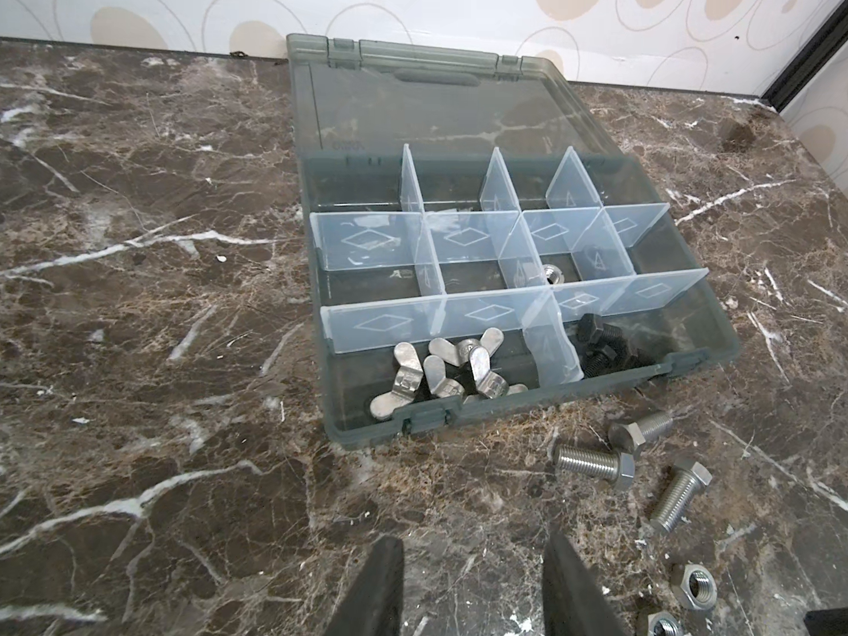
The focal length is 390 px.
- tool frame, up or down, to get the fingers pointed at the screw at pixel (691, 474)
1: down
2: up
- 1
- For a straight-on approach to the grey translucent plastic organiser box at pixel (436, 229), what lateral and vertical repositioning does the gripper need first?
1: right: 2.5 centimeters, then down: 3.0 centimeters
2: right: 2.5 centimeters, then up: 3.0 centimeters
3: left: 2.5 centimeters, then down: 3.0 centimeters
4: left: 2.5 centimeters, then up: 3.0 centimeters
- 4
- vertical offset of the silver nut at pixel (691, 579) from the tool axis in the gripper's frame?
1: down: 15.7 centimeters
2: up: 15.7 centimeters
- 1
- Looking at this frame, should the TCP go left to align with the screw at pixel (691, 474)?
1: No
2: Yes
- 1
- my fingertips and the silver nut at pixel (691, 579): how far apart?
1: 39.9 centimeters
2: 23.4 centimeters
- 2
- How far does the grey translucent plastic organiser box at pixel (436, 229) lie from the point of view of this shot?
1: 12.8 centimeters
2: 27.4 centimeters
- 2
